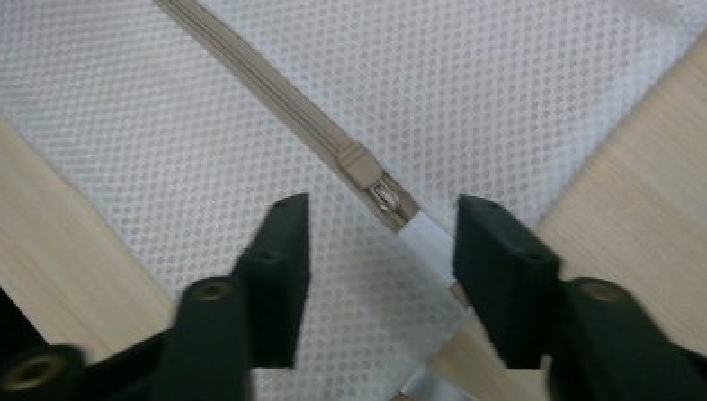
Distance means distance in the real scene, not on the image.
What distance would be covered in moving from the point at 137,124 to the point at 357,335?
0.376ft

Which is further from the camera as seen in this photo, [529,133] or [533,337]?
[529,133]

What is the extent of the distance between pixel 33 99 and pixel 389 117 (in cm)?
14.2

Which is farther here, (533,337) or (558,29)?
(558,29)

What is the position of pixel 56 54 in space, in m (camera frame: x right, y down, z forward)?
(-0.120, -0.059, 0.156)

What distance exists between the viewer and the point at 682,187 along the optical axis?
0.438 ft

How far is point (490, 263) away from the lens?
0.260 feet

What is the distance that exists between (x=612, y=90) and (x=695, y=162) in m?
0.037

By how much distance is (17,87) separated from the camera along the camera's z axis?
0.155 meters

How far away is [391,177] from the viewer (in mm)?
141

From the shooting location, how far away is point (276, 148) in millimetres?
145

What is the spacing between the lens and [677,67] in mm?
139

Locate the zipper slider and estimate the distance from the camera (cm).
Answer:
(366, 166), 14.2 cm

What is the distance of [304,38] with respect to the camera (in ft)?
0.491

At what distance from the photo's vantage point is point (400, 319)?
134 millimetres

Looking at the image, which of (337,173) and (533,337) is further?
(337,173)

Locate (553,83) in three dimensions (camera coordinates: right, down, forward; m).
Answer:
(0.072, -0.042, 0.141)

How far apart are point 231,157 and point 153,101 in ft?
0.130
